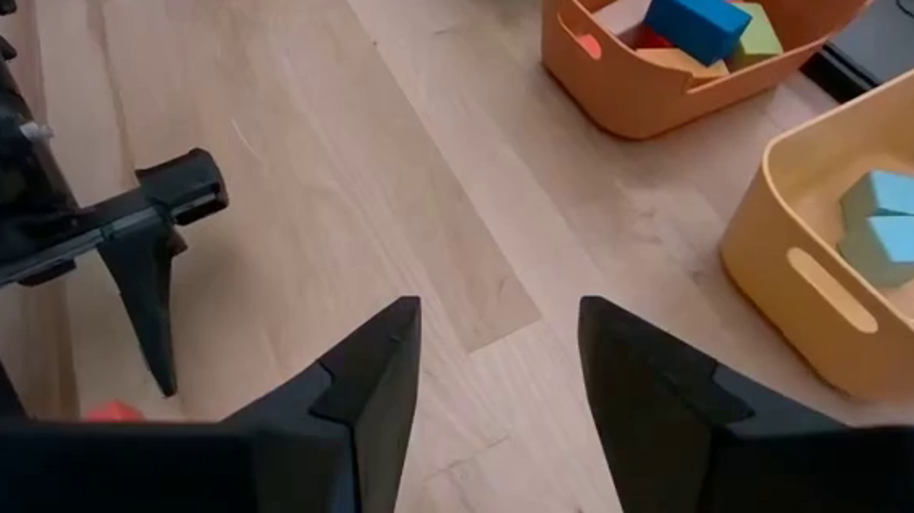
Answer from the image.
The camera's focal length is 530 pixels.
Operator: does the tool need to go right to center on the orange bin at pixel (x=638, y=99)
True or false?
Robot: True
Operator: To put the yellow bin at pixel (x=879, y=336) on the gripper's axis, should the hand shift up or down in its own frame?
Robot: Down
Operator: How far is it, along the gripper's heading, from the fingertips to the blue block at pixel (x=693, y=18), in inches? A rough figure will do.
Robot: 11 in
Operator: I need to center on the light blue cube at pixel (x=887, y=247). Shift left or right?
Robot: Right
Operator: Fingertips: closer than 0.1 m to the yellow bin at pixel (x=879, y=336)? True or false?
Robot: False
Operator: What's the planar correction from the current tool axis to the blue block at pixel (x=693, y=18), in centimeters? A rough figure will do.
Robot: Right by 15 cm and up by 6 cm
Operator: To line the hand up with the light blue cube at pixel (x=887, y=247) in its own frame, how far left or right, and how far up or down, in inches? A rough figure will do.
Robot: Right by 9 in and down by 2 in
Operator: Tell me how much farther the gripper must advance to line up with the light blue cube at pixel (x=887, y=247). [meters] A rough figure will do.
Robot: 0.17 m
